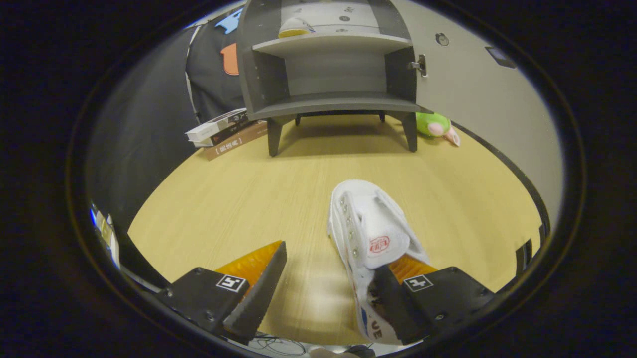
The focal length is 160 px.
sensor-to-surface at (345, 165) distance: 12.6 in
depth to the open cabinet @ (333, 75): 17.1 in
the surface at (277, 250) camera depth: 4.9 in
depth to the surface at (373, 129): 18.7 in
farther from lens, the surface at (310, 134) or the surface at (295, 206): the surface at (310, 134)
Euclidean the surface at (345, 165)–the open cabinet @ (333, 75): 15.8 in
